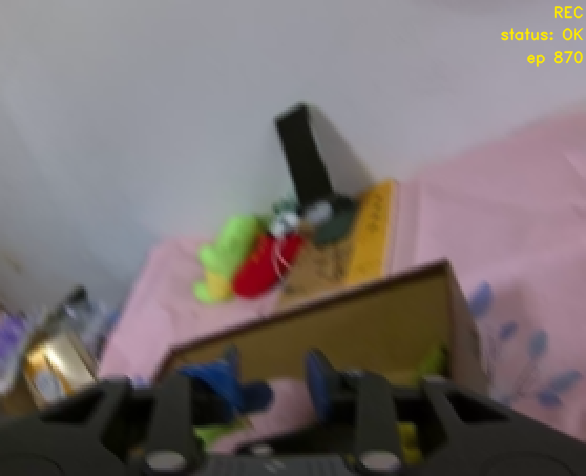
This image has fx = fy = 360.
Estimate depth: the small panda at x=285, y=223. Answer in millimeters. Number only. 611
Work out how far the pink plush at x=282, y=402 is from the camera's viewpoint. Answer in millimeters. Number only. 245
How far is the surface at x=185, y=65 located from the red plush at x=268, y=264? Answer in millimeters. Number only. 388
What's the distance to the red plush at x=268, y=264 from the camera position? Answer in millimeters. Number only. 609
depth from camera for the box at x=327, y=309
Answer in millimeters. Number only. 289
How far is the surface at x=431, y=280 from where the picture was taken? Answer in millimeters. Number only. 242
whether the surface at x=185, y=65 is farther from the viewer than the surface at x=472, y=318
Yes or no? yes
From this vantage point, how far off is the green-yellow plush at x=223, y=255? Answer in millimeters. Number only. 638
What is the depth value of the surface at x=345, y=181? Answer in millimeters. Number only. 645
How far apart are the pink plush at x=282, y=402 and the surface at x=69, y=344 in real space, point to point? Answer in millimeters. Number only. 725
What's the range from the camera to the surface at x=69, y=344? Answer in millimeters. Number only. 727
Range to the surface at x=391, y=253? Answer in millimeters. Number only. 456
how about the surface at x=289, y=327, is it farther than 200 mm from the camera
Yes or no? yes
